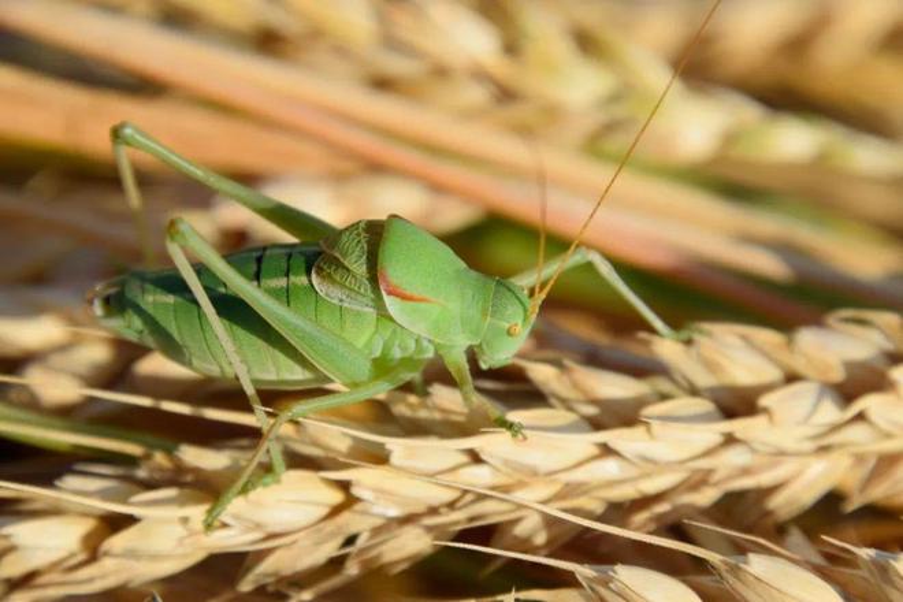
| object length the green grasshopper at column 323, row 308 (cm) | 3.6 |
